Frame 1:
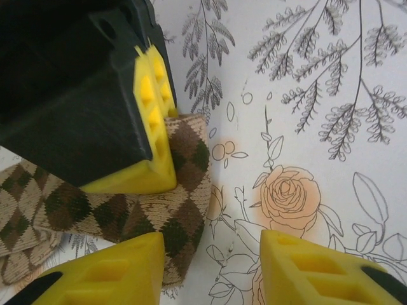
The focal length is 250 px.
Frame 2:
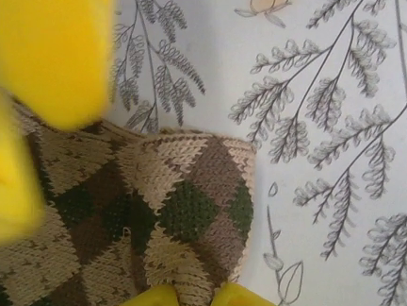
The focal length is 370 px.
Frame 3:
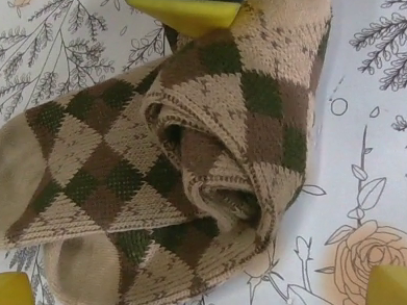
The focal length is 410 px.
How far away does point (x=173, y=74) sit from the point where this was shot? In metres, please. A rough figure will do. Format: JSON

{"value_m": 0.11}

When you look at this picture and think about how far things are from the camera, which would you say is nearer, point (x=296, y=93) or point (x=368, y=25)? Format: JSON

{"value": "point (x=296, y=93)"}

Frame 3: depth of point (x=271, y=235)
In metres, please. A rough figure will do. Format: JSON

{"value_m": 0.12}

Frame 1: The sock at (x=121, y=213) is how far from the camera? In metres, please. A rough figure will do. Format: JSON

{"value_m": 0.14}

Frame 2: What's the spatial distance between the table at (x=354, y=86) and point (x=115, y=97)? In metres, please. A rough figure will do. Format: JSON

{"value_m": 0.08}

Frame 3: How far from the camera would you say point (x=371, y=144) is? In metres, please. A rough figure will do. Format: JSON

{"value_m": 0.14}

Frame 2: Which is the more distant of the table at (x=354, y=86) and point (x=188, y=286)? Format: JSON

{"value": "table at (x=354, y=86)"}

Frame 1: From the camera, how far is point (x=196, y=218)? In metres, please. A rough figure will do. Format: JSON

{"value_m": 0.11}

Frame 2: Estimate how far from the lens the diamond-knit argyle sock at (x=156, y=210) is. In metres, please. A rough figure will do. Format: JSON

{"value_m": 0.09}

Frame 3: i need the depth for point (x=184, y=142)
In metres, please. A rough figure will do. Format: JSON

{"value_m": 0.11}

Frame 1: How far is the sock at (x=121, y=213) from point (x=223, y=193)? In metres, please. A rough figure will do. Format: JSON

{"value_m": 0.06}

